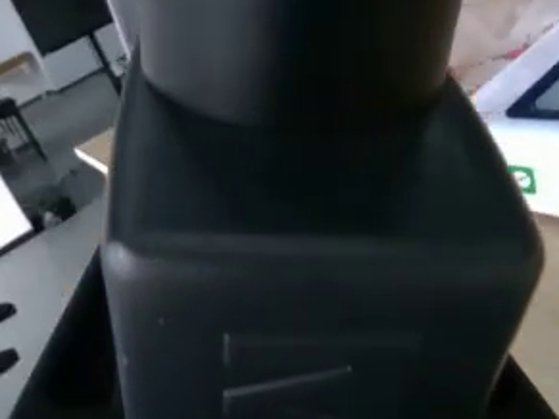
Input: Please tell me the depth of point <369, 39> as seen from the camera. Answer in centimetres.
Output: 5.8 centimeters
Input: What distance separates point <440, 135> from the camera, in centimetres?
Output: 6.5 centimeters
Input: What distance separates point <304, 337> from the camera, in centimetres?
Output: 5.5 centimeters
